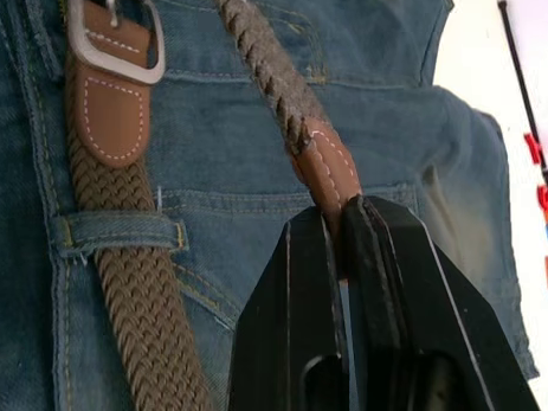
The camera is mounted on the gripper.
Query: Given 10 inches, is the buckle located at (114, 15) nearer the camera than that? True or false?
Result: True.
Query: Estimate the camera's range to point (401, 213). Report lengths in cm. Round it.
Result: 8 centimeters.
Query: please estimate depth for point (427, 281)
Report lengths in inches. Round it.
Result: 3 inches.
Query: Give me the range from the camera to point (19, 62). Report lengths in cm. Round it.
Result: 16 centimeters.
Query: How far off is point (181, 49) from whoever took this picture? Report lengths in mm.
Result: 211 millimeters.
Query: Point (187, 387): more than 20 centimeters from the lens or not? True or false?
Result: False.
